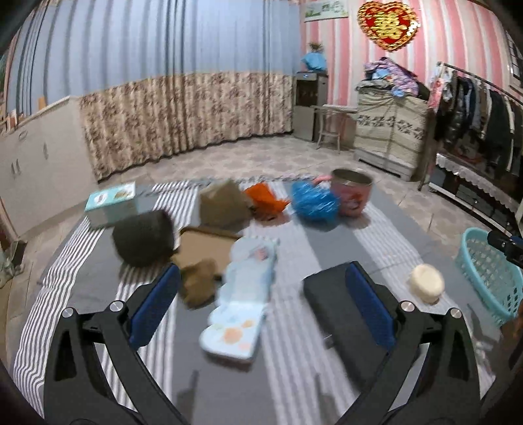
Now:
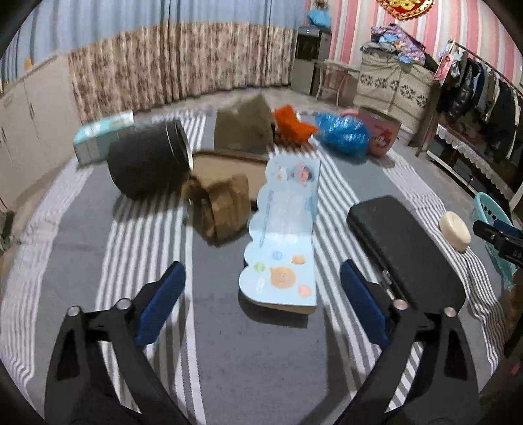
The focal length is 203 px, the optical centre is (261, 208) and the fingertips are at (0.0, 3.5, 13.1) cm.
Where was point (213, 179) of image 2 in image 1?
[186, 263]
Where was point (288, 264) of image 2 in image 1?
[239, 326]
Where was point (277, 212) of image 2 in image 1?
[238, 285]
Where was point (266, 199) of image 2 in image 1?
[231, 275]
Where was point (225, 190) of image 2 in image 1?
[193, 272]
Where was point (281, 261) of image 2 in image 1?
[235, 324]
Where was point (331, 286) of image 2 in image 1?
[274, 345]
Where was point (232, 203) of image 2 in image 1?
[199, 281]
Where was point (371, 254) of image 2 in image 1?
[319, 318]
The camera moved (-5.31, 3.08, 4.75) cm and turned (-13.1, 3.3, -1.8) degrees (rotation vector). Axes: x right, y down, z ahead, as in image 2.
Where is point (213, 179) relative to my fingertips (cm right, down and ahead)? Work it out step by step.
In image 1: (186, 263)
Lens distortion: too large to triangulate
Depth by eye ~ 14.6 cm
Right of the camera = (x - centre x) * depth / focal length = (213 - 261) * 14.6 / 203 = -3.5 cm
Down from the camera = (y - centre y) * depth / focal length = (179 - 208) * 14.6 / 203 = -2.1 cm
Offset = (right, down, depth) - fingertips = (-3.5, -2.1, 14.6) - (0.0, 3.5, 13.1) = (-3.5, -5.6, 1.5) cm
Would closing now pinch that exact spot? no
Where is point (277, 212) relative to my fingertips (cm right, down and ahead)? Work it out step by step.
In image 1: (238, 285)
Lens distortion: small
Without the rotation = (238, 285) rotated by (13.1, -3.3, 1.8) degrees = (226, 235)
Disparity in x = 226 - 277 = -51 px
Pixels from centre = 226 - 261 = -35 px
Depth = (focal length * move right - pixels from centre * move ahead) / disparity = (203 * (-5.31) - (-35) * 4.75) / (-51) = (-1077.93 - (-166.25)) / (-51) = -911.68 / (-51) = 17.9 cm
Right of the camera = (x - centre x) * depth / focal length = (277 - 261) * 17.9 / 203 = 1.4 cm
Down from the camera = (y - centre y) * depth / focal length = (212 - 208) * 17.9 / 203 = 0.4 cm
Offset = (right, down, depth) - fingertips = (1.4, 0.4, 17.9) - (0.0, 3.5, 13.1) = (1.4, -3.1, 4.8) cm
Would closing now pinch that exact spot? no
